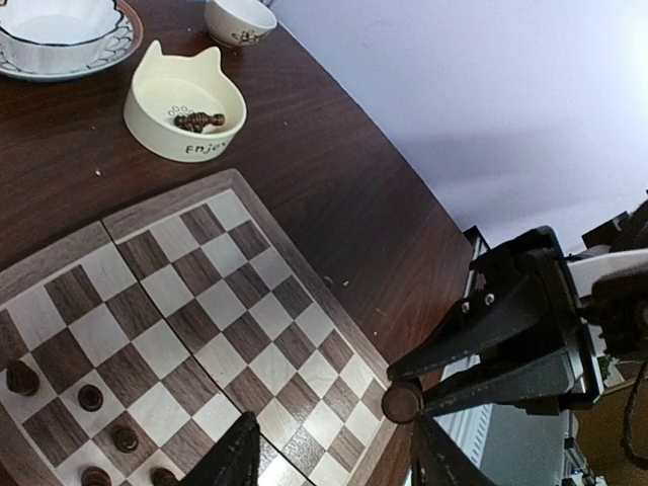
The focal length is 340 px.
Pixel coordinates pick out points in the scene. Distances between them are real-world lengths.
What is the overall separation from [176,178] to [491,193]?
1.979ft

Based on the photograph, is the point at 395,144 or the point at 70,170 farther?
the point at 395,144

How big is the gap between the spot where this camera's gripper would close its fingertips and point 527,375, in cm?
9.2

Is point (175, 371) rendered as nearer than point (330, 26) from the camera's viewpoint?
Yes

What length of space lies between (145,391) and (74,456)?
0.062m

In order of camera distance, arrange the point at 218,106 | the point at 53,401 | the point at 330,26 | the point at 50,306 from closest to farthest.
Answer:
1. the point at 53,401
2. the point at 50,306
3. the point at 218,106
4. the point at 330,26

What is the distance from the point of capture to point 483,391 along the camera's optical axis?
0.129 m

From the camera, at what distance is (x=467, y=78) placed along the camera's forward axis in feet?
1.846

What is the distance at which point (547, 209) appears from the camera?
0.611 metres

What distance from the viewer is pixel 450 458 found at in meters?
0.066

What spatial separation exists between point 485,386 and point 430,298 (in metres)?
0.352

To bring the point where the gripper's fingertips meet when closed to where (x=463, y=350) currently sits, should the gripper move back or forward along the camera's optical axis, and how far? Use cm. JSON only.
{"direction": "forward", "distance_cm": 4.1}

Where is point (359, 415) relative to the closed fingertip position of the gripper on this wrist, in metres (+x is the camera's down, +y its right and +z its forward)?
(0.088, 0.022, 0.178)

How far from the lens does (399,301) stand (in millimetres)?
422

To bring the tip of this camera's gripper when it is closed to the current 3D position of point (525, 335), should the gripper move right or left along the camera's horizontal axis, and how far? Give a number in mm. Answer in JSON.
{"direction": "right", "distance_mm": 96}

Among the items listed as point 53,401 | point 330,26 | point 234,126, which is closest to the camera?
point 53,401

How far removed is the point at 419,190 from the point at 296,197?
0.313 meters

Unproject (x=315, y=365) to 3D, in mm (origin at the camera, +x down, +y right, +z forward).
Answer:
(91, -14, 268)

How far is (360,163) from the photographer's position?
0.519 metres

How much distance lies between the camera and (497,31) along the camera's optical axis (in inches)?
19.24

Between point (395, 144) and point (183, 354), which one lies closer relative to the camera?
point (183, 354)

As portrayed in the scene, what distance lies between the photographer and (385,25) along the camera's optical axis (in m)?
0.578

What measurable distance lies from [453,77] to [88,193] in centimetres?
62.5

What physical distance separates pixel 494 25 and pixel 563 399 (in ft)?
2.067

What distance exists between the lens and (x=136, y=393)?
171 millimetres

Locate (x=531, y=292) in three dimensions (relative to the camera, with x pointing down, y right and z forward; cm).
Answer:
(1.8, 9.1, 13.8)

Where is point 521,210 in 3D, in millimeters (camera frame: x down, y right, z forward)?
(-90, 397, 639)
